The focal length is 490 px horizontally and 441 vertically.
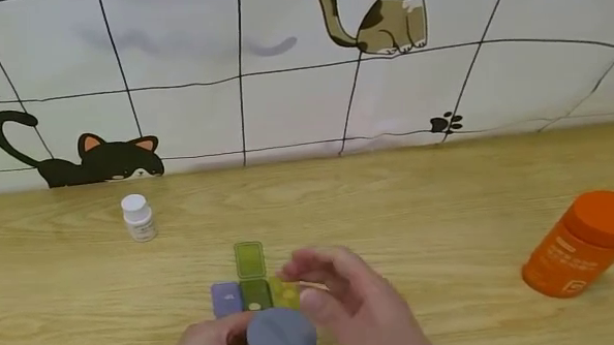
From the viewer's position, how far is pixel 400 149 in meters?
0.67

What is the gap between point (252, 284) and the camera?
1.605ft

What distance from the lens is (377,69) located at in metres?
0.57

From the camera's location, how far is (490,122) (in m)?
0.65

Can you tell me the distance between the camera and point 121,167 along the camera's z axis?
1.955ft

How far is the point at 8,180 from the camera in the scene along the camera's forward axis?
59.0cm

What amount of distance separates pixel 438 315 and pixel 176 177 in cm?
35.3

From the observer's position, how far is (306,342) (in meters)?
0.35

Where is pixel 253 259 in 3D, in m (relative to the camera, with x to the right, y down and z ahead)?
(-0.052, 0.098, 0.495)

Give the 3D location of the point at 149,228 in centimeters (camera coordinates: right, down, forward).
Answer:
(-17.5, 6.8, 53.5)

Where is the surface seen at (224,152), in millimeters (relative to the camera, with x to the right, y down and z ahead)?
(-101, -29, 616)

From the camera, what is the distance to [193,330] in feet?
1.20

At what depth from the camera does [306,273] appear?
37.9cm
